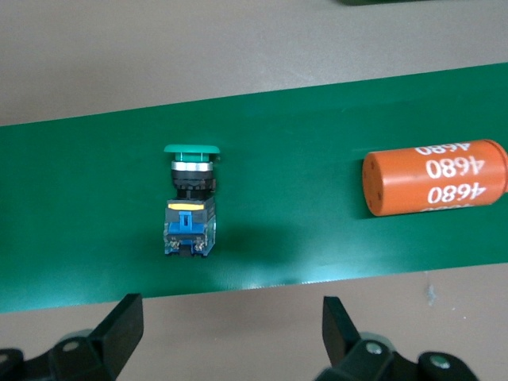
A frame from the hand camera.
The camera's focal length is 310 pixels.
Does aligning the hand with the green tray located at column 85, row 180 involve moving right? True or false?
False
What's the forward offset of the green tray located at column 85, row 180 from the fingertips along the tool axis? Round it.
8 cm
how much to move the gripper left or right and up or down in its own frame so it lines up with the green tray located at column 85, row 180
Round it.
Left by 12 cm; up by 6 cm
